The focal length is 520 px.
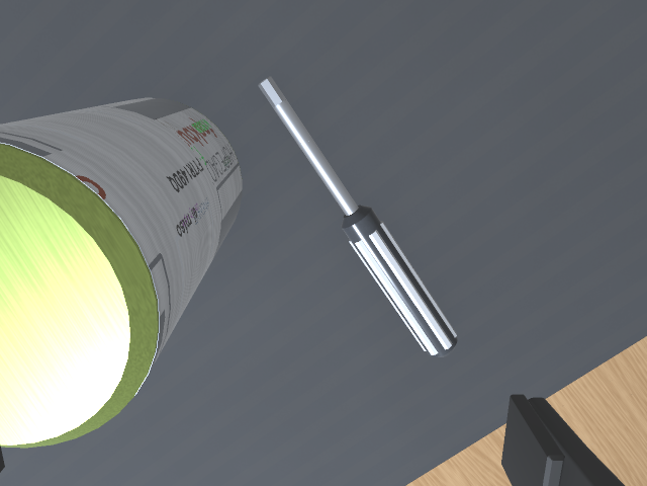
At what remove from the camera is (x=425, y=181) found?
214 millimetres

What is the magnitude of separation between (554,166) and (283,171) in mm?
110

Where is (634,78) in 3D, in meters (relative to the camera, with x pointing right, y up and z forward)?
(0.119, 0.063, 0.201)

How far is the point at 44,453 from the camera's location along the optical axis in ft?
0.845

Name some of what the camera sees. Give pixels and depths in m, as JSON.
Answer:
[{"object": "can", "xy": [101, 255], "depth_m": 0.094}, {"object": "screwdriver", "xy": [373, 243], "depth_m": 0.207}]

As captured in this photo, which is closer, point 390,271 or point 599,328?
point 390,271

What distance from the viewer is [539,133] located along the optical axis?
20.8 centimetres

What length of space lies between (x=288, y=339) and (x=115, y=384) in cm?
13.8

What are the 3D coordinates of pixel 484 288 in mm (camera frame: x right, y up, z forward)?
(70, -20, 229)

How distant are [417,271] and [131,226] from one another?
0.149m

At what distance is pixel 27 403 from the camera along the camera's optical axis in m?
0.105

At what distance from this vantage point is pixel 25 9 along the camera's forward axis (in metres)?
0.193

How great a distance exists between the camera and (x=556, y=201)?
0.217m

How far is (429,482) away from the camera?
47.79 inches

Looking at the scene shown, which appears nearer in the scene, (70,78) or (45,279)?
(45,279)

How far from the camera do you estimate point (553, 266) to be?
0.226 m

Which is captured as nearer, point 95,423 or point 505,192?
point 95,423

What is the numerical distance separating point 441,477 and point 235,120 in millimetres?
1202
